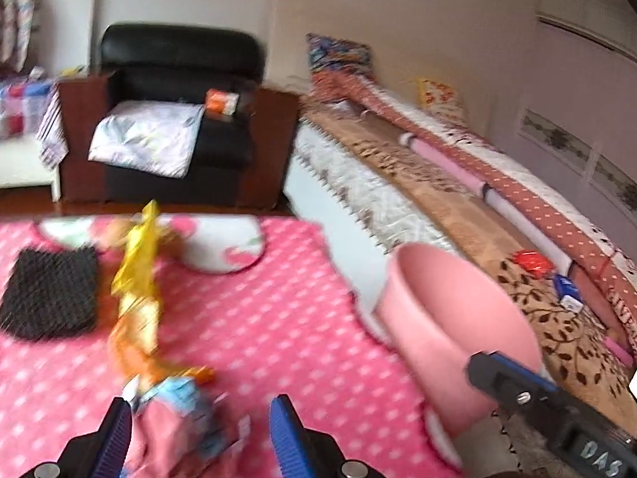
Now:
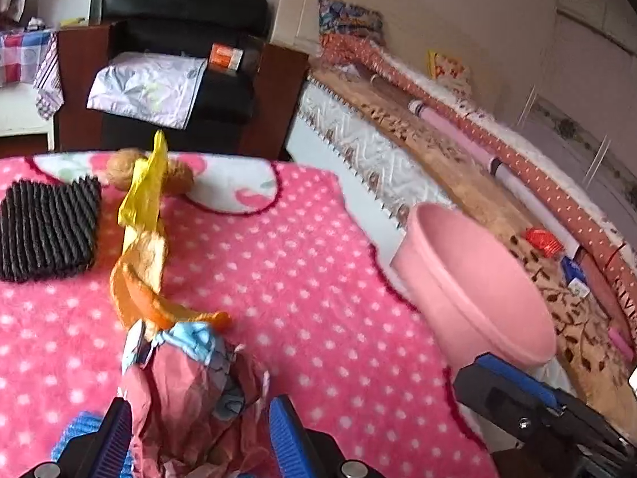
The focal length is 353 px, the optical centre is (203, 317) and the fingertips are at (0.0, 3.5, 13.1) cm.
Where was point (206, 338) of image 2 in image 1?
[192, 390]
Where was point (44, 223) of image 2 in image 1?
[51, 288]
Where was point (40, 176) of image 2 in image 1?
[46, 243]
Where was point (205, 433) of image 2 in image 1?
[189, 468]
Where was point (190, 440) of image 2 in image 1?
[176, 474]
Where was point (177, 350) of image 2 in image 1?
[166, 402]
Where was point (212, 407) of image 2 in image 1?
[195, 448]
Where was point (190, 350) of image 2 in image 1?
[177, 401]
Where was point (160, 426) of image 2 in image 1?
[151, 464]
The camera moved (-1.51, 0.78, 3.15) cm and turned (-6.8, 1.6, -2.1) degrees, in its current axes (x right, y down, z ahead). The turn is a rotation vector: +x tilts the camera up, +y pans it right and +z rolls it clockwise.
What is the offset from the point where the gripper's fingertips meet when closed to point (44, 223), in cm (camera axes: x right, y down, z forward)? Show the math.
Same point in image 1: (51, 288)
Lens distortion: too large to triangulate
Estimated depth ≈ 22.3 cm
Right of the camera ≈ -11.2 cm
Down from the camera ≈ -6.6 cm
From the fingertips = (right, down, depth) - fingertips = (-11.2, -6.6, 22.3) - (0.0, 3.5, 13.1) = (-11.2, -10.1, 9.2) cm
If I closed now, would that point be between the fingertips? no
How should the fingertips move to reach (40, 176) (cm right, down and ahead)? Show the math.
Same point in image 1: (46, 243)
Lens distortion: too large to triangulate
Estimated depth ≈ 27.0 cm
Right of the camera ≈ -14.4 cm
Down from the camera ≈ -12.4 cm
From the fingertips = (right, down, depth) - fingertips = (-14.4, -12.4, 27.0) - (0.0, 3.5, 13.1) = (-14.4, -15.9, 13.9) cm
If I closed now, would that point be between the fingertips? no
